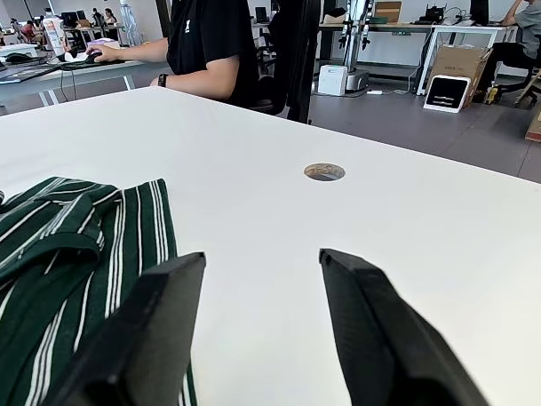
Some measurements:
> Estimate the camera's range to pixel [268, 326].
Its depth is about 6.5 inches.
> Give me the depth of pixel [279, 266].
Maybe 8.2 inches.
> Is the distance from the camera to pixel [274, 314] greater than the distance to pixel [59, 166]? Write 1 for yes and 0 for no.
0
